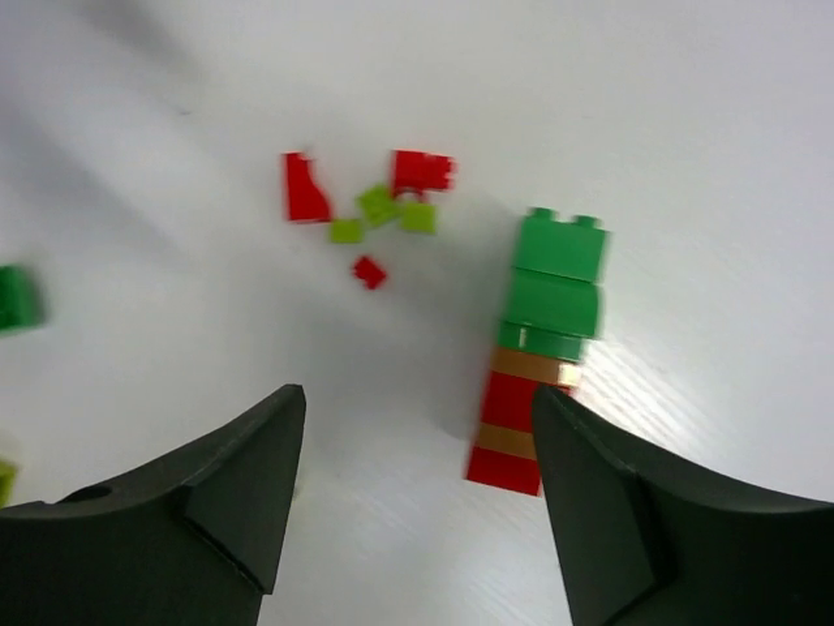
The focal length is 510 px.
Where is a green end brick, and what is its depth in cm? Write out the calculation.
Pixel: (418, 215)
Edges: (403, 215), (434, 219)
Size in the image = √((434 − 403)² + (219 − 215)²) = 31 px
Actual size ≈ 1.4 cm
Distance = focal length × actual size / size in the image = 510 × 1.4 / 31 = 23.0 cm
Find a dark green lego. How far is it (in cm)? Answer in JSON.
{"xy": [18, 299], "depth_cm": 25.3}
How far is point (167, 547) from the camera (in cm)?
6.8
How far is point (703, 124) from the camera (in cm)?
23.5
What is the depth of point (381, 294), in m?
0.253
